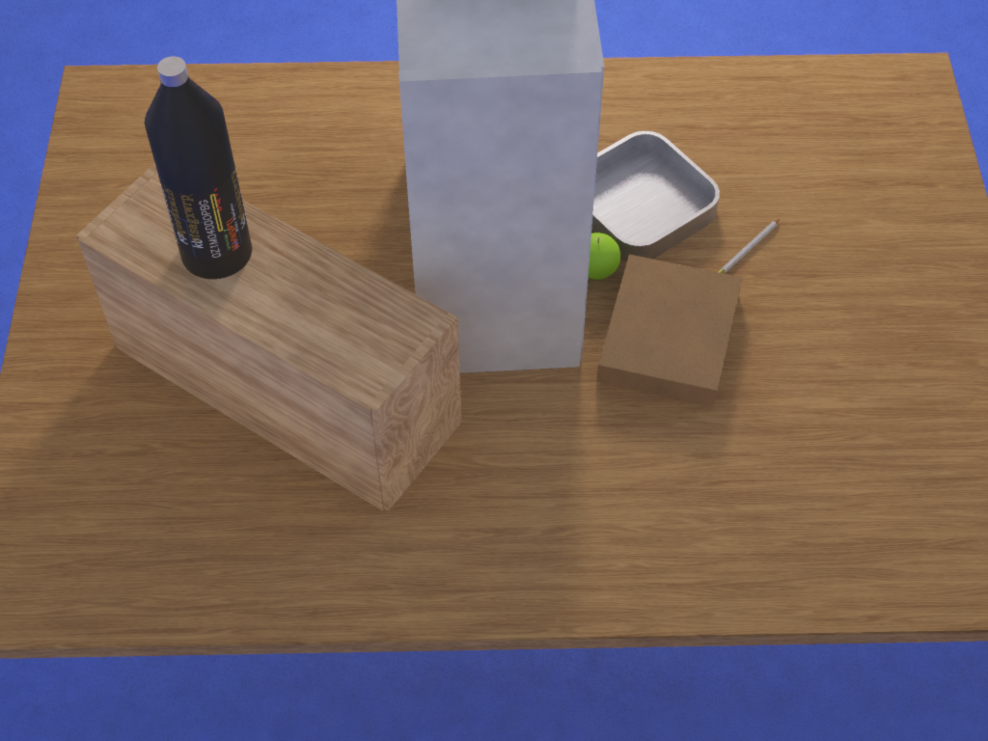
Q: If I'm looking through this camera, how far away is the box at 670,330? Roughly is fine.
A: Roughly 7 feet.
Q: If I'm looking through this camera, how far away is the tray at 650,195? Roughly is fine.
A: Roughly 7 feet.
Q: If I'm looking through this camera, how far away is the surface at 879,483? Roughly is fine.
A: Roughly 6 feet.
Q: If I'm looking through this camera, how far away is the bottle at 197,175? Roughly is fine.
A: Roughly 6 feet.
